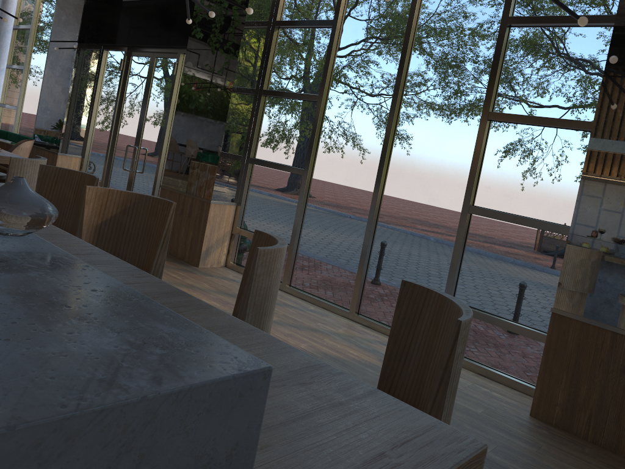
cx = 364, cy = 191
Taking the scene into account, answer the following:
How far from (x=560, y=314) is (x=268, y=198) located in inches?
141

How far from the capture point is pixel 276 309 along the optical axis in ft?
16.8

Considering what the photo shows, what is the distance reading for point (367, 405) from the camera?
981 millimetres

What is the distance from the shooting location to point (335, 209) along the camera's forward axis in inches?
221

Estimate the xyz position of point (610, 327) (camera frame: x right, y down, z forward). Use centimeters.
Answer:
(161, 89, 354)

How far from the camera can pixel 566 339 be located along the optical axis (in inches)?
146

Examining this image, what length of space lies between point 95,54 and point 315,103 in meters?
4.90

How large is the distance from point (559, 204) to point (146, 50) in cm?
643

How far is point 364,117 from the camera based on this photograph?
549 centimetres

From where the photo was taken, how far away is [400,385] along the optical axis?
1.82m

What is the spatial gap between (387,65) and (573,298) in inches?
113

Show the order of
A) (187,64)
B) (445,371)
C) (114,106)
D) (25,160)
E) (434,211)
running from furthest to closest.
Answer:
1. (114,106)
2. (187,64)
3. (434,211)
4. (25,160)
5. (445,371)

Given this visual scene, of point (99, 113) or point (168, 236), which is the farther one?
point (99, 113)

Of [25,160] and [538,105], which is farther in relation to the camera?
[538,105]

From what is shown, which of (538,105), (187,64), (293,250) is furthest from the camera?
(187,64)

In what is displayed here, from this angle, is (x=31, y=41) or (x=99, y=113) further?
(x=31, y=41)

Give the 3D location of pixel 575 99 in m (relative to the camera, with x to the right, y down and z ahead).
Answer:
(1.65, -0.71, 4.24)

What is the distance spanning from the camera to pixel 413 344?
1815 millimetres

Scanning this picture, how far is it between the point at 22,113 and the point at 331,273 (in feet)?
27.9

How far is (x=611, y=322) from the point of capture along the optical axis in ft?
11.6

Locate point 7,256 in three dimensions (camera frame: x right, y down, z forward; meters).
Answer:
(-0.61, 0.11, 0.93)

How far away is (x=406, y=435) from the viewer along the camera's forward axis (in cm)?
89

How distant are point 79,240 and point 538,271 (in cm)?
345
